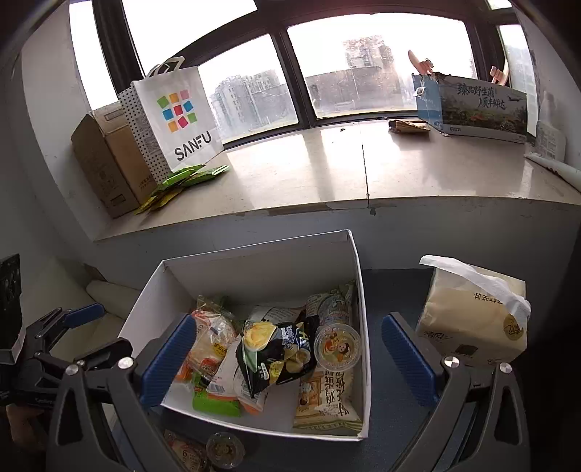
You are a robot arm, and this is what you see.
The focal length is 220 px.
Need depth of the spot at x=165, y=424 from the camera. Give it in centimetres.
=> 21.8
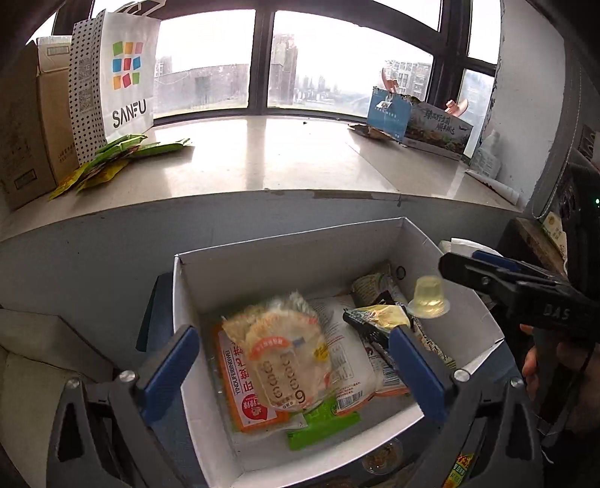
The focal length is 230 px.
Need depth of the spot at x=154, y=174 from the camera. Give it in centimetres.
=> 29.6
